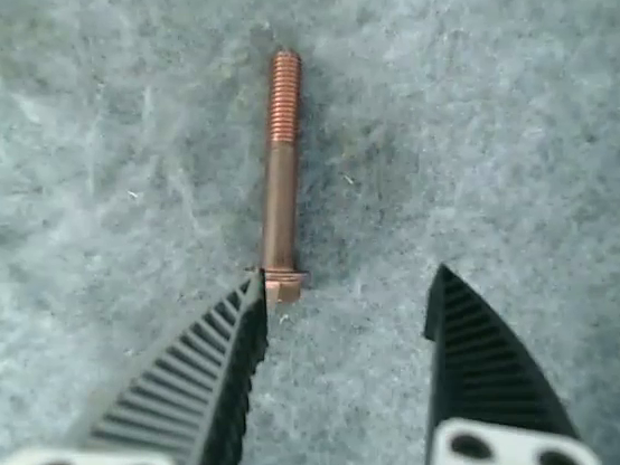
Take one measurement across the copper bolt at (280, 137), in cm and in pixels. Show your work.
True size: about 6.9 cm
Edge pixels: (280, 50), (282, 301)
Size in the image = sqrt((282 - 280)^2 + (301 - 50)^2) = 251 px
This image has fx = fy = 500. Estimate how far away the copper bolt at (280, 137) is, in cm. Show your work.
Depth = focal length * true size / size in the image = 500 * 6.9 / 251 = 13.7 cm
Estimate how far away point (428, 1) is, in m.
0.141
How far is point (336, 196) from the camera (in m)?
0.150
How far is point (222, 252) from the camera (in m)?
0.153
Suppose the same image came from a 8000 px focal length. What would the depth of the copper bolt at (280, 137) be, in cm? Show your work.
Depth = focal length * true size / size in the image = 8000 * 6.9 / 251 = 219.9 cm
